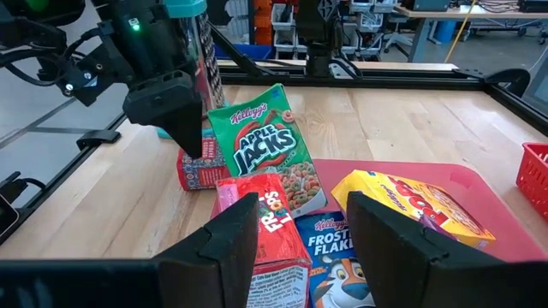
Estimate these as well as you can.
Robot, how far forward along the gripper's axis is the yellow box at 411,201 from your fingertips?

~10.7 cm

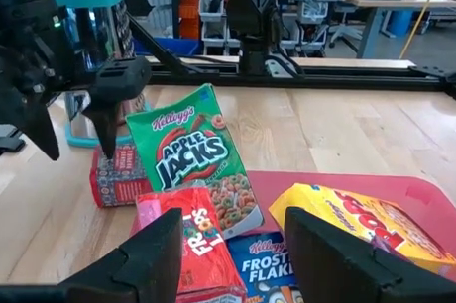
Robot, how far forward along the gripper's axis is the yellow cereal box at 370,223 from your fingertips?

~10.7 cm

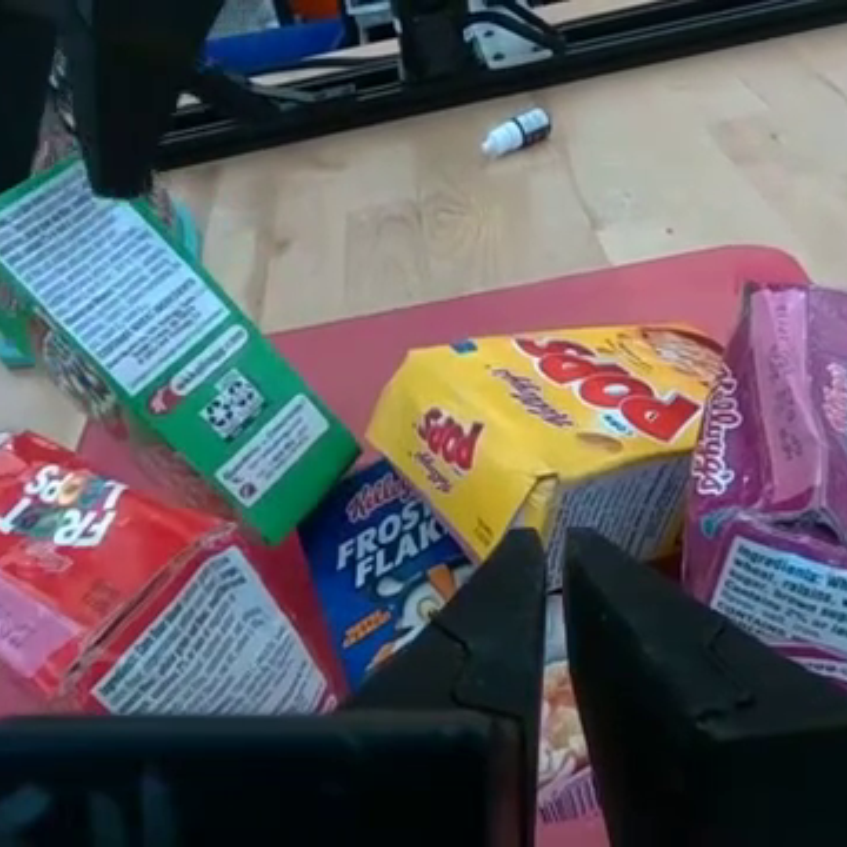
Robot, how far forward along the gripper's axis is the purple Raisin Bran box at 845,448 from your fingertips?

~2.7 cm

